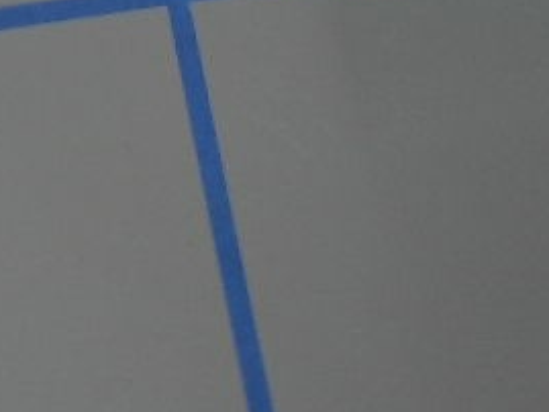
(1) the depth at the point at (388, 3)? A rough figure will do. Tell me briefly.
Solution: Approximately 42 cm.
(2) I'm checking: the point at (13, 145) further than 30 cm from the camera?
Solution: yep
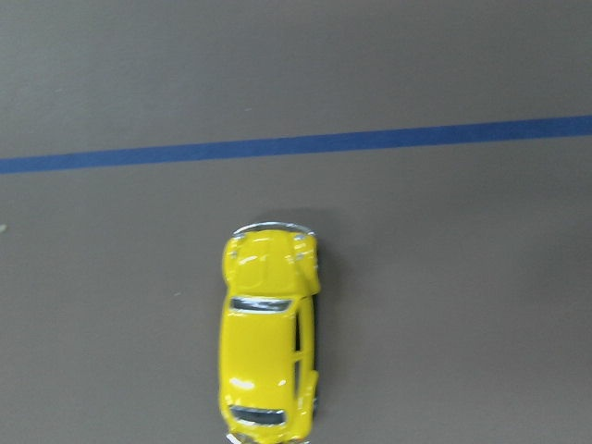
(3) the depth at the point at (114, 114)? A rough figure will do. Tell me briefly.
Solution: Approximately 26 cm.
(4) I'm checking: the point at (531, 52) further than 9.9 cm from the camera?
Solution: yep
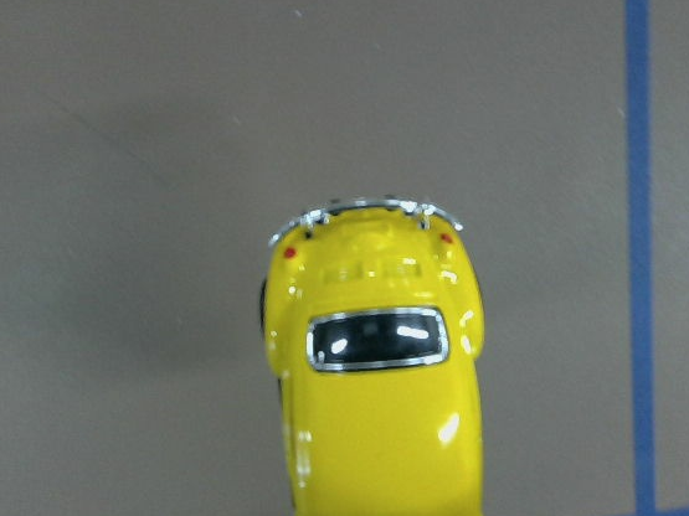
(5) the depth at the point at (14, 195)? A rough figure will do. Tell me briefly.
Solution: Approximately 25 cm.
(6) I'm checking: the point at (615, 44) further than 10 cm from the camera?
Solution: yep
